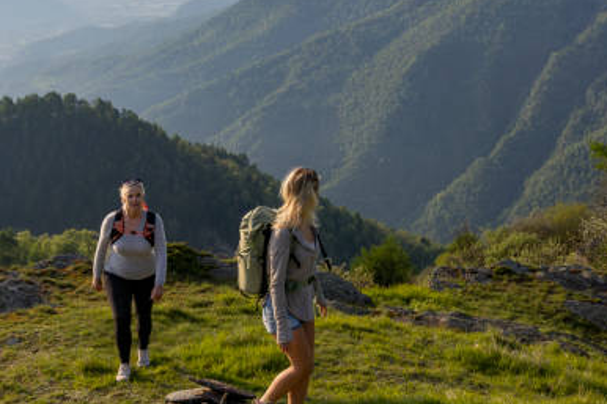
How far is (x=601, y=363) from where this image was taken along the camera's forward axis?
481 inches

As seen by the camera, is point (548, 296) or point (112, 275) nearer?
point (112, 275)

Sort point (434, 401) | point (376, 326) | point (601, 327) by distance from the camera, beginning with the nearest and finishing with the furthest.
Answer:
point (434, 401)
point (376, 326)
point (601, 327)

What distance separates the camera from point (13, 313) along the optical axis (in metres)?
16.4

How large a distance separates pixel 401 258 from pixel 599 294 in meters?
12.7

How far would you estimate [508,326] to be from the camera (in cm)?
1588

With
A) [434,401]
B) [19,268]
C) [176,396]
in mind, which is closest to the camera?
[176,396]

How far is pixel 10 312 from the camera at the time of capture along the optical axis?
16.8 meters

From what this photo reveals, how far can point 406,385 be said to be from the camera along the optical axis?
948 centimetres

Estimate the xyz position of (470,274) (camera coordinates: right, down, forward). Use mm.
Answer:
(6229, 2674, 21596)

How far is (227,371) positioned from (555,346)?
7.72m

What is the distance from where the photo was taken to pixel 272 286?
7040 mm

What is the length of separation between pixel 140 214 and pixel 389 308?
31.7 feet

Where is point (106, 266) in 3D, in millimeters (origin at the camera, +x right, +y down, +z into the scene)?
(-3212, 1040, 9779)

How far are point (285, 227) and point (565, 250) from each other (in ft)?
131

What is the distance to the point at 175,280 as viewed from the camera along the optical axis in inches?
785

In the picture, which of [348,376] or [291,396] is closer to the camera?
[291,396]

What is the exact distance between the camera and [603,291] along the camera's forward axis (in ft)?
67.4

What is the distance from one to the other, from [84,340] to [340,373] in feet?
19.8

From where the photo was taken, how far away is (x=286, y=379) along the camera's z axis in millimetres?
7377

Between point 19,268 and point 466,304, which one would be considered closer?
point 466,304

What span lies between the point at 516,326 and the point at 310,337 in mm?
10365

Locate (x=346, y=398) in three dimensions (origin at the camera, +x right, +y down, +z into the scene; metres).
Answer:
(0.65, 2.88, 8.79)
